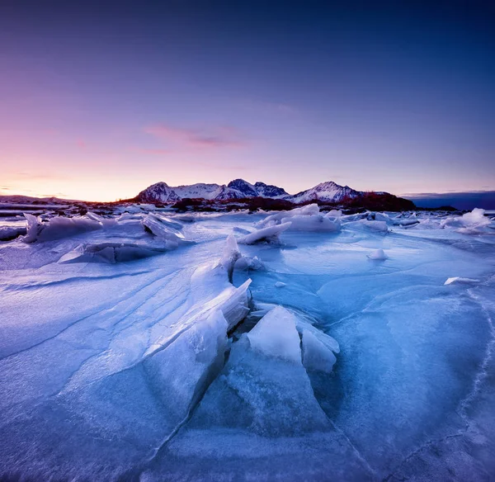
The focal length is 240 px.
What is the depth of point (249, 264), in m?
2.889
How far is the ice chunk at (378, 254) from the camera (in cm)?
365.8
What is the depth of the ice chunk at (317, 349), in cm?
124.2
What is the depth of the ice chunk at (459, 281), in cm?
239.7
